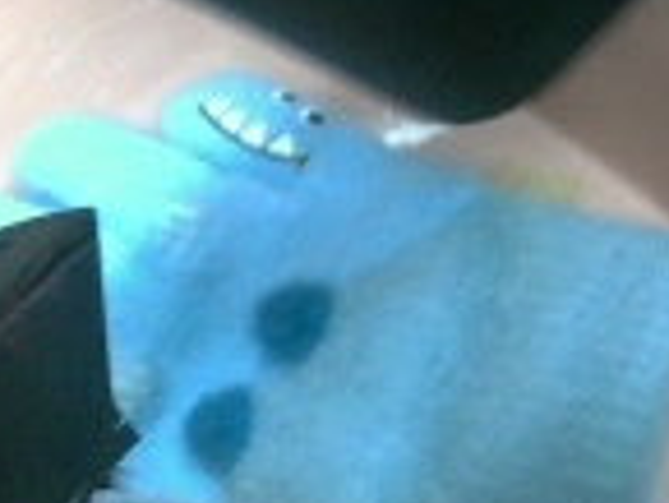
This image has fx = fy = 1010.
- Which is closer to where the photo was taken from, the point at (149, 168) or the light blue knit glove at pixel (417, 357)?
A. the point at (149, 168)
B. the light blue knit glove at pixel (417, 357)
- B. the light blue knit glove at pixel (417, 357)
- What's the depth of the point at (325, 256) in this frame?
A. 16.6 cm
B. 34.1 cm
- A. 16.6 cm
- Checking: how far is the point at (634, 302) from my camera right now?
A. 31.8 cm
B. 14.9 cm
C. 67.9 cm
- B. 14.9 cm
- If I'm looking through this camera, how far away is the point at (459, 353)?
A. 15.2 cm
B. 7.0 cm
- A. 15.2 cm
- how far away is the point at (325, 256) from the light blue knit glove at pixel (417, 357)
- 2.4 cm
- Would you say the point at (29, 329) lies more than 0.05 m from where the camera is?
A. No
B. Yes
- B. Yes
